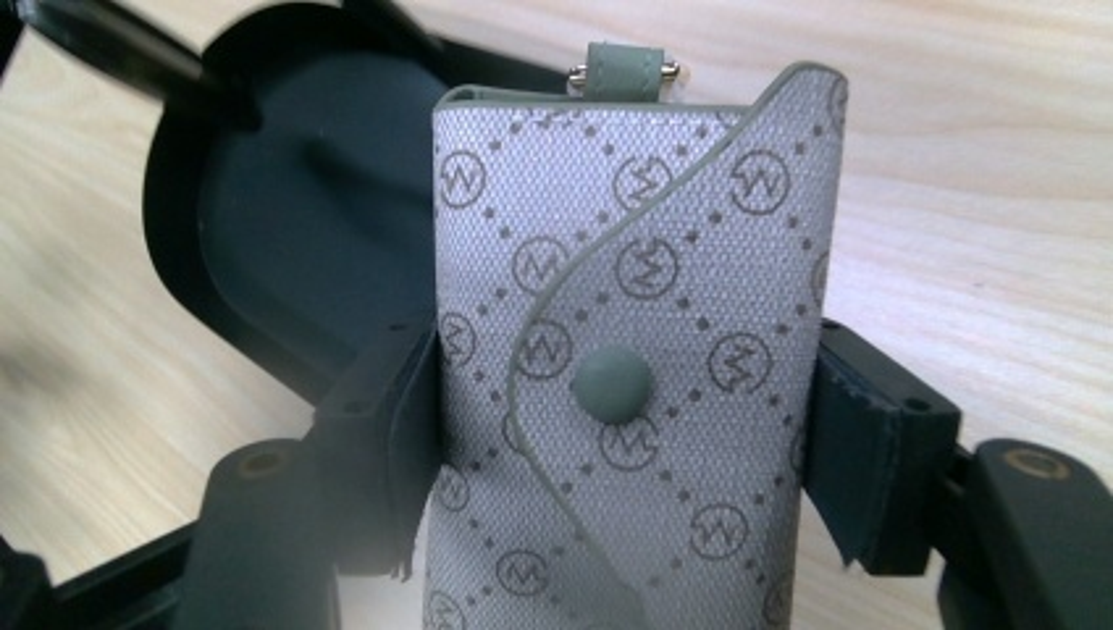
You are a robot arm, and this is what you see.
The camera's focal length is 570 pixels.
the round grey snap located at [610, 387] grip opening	1 centimeter
